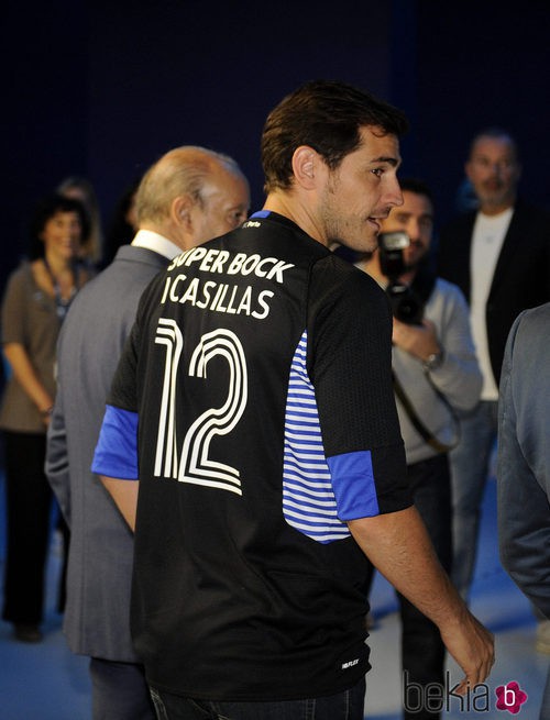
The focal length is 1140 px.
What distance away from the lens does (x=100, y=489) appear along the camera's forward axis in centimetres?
246

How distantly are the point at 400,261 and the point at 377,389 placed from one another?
160 centimetres

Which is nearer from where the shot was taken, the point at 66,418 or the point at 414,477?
the point at 66,418

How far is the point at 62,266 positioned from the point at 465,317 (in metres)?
1.92

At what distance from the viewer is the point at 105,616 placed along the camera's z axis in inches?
95.0

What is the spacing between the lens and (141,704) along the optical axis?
2418 mm

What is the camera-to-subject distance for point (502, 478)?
177 centimetres

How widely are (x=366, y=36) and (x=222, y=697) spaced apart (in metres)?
4.41

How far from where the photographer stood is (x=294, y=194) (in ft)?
5.91

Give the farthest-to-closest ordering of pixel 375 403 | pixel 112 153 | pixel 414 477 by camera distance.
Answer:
1. pixel 112 153
2. pixel 414 477
3. pixel 375 403

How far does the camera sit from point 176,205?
2537 mm

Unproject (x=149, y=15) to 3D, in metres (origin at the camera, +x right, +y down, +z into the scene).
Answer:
(-0.69, -1.89, 6.28)

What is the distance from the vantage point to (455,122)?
8.88m

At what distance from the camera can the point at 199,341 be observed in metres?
1.75

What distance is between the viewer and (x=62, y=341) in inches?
101

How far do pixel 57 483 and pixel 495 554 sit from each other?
3.29m

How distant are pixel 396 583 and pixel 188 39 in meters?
4.91

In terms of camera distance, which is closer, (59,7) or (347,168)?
(347,168)

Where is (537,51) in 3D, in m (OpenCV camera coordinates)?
(2.05, -2.41, 8.91)

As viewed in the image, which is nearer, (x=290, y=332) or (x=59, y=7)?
(x=290, y=332)

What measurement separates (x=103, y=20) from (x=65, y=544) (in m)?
3.47

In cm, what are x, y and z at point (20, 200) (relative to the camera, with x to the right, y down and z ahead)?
(-177, -111, 794)

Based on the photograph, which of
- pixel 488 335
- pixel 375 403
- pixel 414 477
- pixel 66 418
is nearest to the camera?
pixel 375 403
